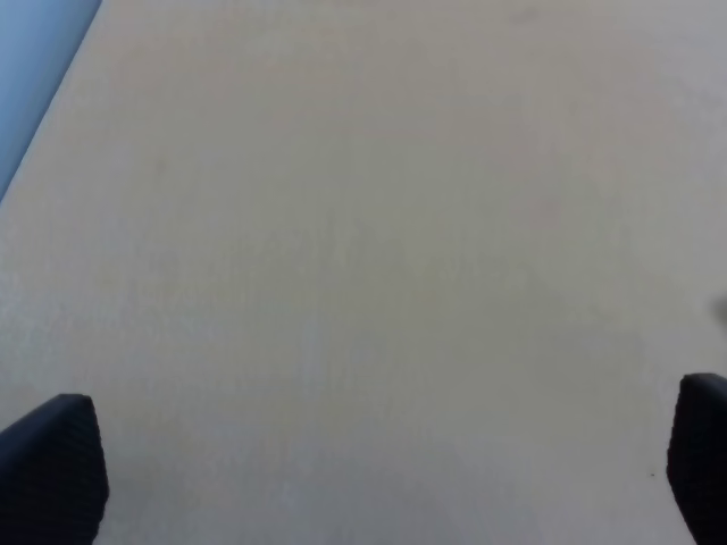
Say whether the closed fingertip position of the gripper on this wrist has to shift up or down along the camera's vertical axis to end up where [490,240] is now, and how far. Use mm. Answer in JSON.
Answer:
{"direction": "up", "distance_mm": 49}

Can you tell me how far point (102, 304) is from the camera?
1.331 feet

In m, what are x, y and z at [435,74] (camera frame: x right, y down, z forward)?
(0.051, -0.148, 0.515)

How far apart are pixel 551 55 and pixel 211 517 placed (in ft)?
1.320

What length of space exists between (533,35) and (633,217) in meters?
0.180

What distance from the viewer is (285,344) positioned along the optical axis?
0.394 m

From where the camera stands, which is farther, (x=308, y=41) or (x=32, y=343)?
(x=308, y=41)

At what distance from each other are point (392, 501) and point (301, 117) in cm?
27.1

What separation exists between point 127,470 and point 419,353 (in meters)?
0.165

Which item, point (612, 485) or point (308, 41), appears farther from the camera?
point (308, 41)

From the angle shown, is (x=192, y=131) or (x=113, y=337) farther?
(x=192, y=131)

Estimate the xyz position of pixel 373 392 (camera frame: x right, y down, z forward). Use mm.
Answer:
(3, 65, 379)

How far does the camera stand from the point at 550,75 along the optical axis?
0.516 meters

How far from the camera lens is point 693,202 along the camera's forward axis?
453 mm

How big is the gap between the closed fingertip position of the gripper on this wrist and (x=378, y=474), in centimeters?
24.7

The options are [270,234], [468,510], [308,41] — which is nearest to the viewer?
[468,510]

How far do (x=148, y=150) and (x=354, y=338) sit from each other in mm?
200

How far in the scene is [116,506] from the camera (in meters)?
0.345

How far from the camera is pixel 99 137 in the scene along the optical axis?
476 mm

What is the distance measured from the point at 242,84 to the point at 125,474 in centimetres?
28.5

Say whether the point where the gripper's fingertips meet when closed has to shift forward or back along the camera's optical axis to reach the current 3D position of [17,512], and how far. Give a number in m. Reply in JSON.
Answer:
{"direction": "back", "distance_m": 0.027}

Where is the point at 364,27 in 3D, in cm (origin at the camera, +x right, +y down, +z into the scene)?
(-0.2, -19.2, 54.3)

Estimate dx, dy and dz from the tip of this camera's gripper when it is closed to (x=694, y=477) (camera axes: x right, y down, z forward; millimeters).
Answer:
(50, 5, -6)

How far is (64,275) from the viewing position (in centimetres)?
41.6

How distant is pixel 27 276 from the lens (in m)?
0.415

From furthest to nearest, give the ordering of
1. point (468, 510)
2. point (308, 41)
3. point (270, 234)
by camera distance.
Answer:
point (308, 41) → point (270, 234) → point (468, 510)

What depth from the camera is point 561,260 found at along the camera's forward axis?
16.83 inches
